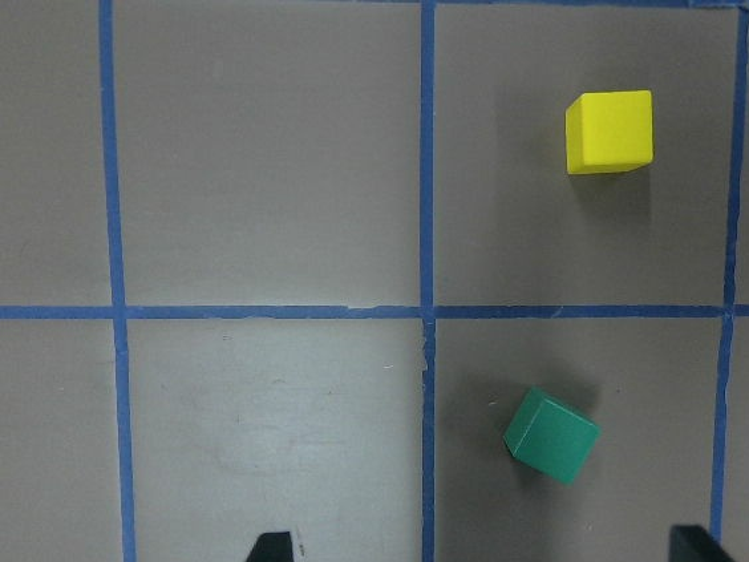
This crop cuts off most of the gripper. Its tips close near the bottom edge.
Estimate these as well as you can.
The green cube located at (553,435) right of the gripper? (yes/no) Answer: Yes
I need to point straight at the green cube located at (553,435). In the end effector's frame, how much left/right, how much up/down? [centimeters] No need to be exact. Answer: right 8, then down 6
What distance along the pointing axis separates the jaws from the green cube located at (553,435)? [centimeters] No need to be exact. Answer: 28
